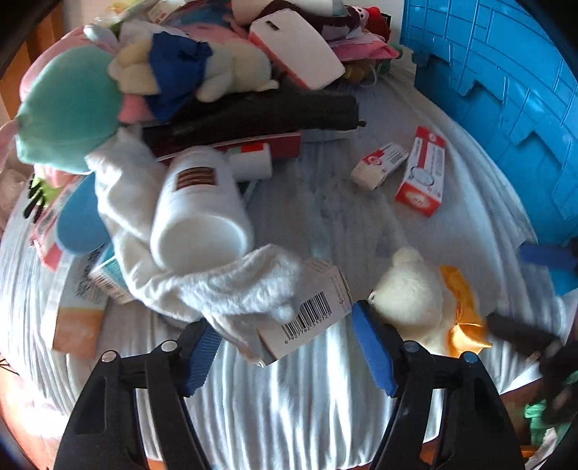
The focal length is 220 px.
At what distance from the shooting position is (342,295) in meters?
0.105

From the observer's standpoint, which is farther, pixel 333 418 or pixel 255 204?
pixel 255 204

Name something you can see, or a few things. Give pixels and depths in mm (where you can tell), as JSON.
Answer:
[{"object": "big blue crate", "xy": [505, 90]}, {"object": "white fluffy cloth", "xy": [231, 285], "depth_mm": 83}, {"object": "white barcode box", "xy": [307, 318], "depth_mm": 99}, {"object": "white bottle", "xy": [202, 202]}, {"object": "orange scarf", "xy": [462, 307]}]

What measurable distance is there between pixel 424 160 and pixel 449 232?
0.077 metres

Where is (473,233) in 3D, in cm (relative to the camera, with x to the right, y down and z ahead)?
(19.0, -0.9, 16.9)

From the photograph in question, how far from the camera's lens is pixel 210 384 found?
0.372 feet

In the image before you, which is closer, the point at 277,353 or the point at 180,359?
the point at 180,359

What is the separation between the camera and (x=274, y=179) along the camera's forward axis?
19.0 cm

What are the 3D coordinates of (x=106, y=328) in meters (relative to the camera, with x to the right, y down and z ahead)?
(-0.143, 0.068, 0.120)

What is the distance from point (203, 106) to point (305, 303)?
0.481 feet

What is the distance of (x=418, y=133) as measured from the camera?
211mm

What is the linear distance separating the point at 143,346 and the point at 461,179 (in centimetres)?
35.9

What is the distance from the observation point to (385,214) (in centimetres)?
18.0

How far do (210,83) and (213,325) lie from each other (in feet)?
0.445

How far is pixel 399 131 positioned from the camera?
0.245 meters

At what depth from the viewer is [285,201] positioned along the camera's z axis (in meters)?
0.179

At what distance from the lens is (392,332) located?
0.082 metres

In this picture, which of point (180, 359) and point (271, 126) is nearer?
point (180, 359)
